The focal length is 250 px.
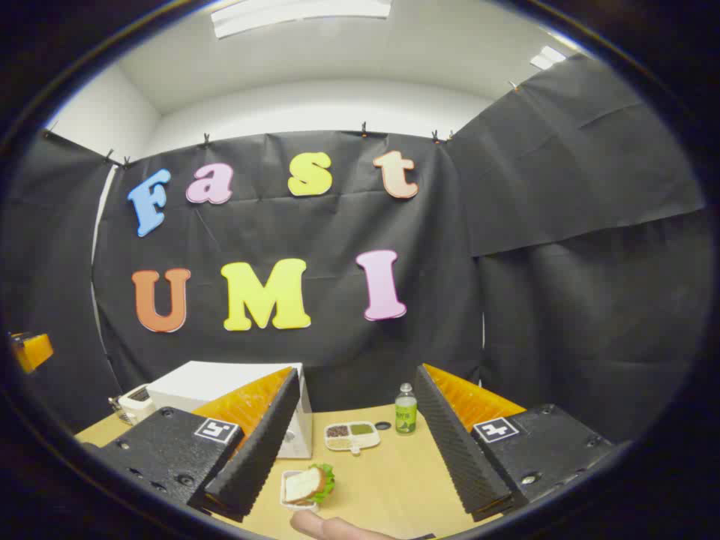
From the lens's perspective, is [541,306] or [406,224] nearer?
[541,306]

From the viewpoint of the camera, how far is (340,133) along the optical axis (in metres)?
1.02

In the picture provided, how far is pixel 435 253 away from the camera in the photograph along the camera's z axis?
3.294 feet

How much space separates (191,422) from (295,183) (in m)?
1.03

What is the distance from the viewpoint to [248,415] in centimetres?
8.0

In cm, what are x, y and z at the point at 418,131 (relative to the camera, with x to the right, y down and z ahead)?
(35.6, -91.7, 116.0)

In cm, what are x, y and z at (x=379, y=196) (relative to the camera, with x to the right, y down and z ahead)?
(8.8, -35.6, 98.8)

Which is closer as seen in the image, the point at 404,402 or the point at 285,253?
the point at 404,402

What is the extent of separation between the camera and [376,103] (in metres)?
1.19

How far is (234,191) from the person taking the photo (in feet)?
2.91

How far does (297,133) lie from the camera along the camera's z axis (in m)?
0.97

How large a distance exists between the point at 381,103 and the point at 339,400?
1.89m

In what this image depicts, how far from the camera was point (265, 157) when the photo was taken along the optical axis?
923 millimetres

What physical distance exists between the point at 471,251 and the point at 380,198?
0.49 m

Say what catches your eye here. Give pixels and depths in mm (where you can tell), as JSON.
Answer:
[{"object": "microwave oven", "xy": [219, 390], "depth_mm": 453}, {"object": "table", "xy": [393, 480]}, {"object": "green bottle", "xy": [404, 410], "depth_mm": 538}, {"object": "small white plate", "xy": [287, 492]}]

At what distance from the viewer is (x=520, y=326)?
29.55 inches

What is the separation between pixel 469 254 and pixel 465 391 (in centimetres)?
103.1
